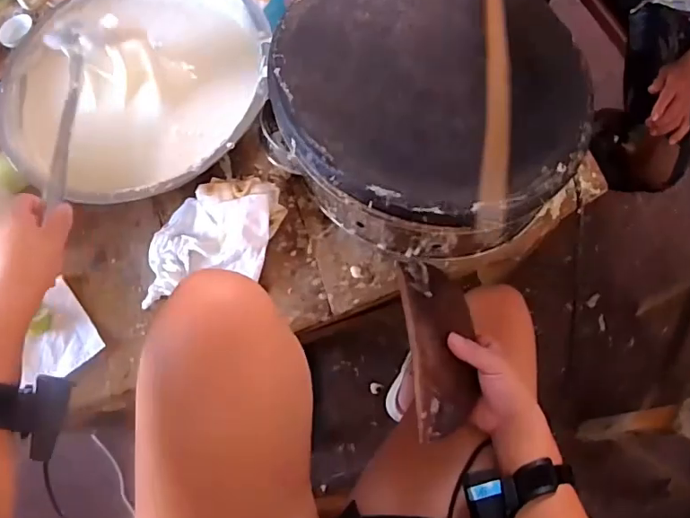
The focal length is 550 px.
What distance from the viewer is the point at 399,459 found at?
1.853 feet

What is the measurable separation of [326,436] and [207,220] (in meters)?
0.505

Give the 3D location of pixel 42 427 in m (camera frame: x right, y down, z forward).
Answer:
(-0.226, 0.138, 0.370)

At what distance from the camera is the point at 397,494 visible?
0.533 m

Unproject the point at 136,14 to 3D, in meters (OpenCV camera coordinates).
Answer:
(-0.275, -0.343, 0.674)

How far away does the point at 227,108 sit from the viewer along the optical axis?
26.29 inches

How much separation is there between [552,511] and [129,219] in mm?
599

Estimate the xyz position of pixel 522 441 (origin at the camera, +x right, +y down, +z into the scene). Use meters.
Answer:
(0.180, 0.170, 0.492)

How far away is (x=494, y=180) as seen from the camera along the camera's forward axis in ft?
1.756

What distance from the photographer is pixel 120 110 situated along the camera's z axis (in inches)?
25.37

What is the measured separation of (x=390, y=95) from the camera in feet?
1.840

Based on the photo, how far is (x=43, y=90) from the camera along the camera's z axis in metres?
0.660

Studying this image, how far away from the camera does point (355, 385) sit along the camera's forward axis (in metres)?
1.030

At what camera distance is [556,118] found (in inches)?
23.07
